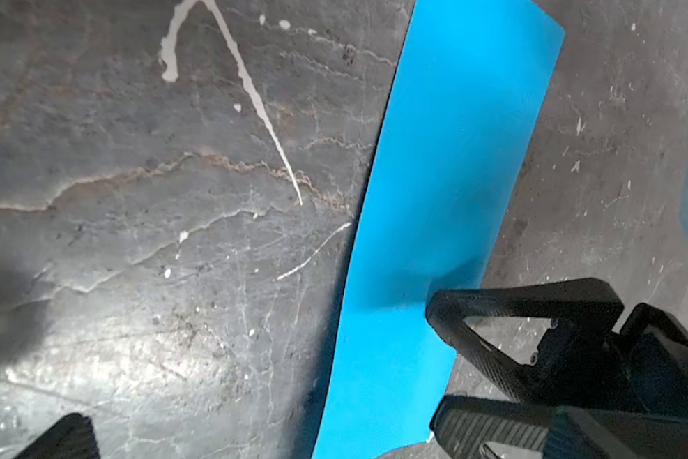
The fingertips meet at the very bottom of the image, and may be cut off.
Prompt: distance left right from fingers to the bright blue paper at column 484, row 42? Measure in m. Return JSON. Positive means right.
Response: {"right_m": 0.069}

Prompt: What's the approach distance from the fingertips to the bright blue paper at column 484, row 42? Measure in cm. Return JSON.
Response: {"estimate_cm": 13.1}

